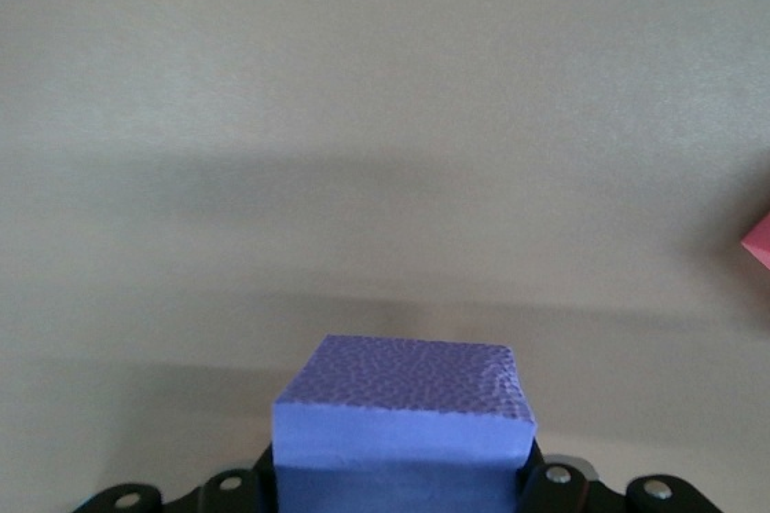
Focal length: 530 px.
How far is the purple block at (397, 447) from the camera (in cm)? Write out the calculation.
Real size ≈ 5.6 cm
Opposite edges: (274, 447), (530, 447)
Size in the image = 530 - 274 = 256 px
Distance from the camera = focal length · real size / size in the image = 530 · 5.6 / 256 = 11.6 cm
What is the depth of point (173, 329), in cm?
25.5
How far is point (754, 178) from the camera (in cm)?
22.2
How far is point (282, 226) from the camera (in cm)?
24.4
